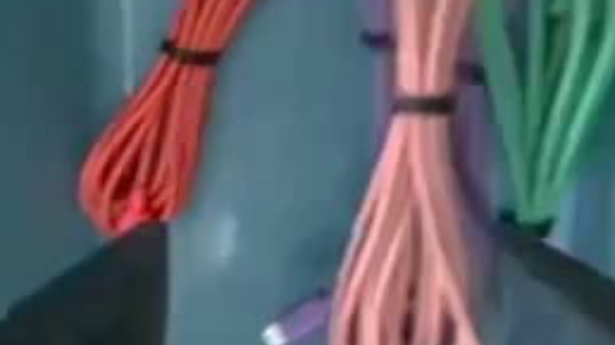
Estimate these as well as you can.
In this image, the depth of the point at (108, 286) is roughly 8.5 cm.
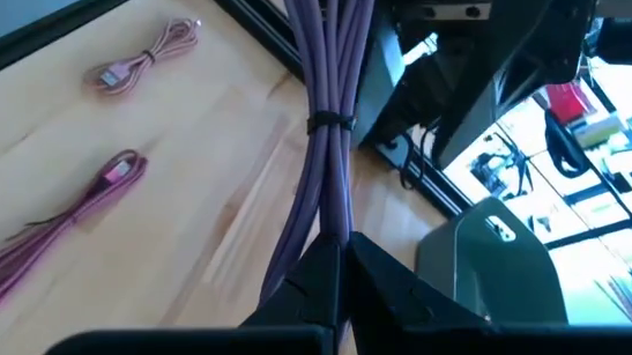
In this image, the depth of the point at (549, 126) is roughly 285.8 cm.
